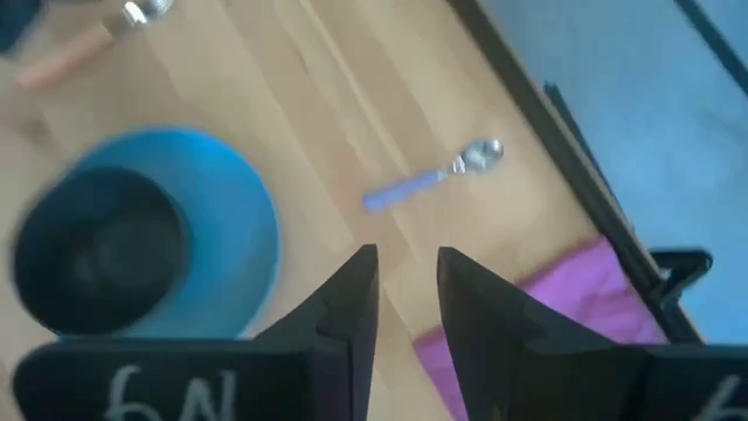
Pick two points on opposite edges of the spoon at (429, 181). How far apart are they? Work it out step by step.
Physical size ≈ 17.0 cm
Endpoints: (369, 211), (502, 146)
Size in pixels = √((502 − 369)² + (211 − 146)²) = 148 px
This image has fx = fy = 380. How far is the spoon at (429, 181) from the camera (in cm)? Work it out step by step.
Depth = focal length × physical size / size in pixels = 380 × 17.0 / 148 = 43.6 cm
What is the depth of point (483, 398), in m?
0.074
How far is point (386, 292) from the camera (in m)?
0.415
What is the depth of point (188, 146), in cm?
39.9
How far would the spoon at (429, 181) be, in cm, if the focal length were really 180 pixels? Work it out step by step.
Depth = focal length × physical size / size in pixels = 180 × 17.0 / 148 = 20.7 cm
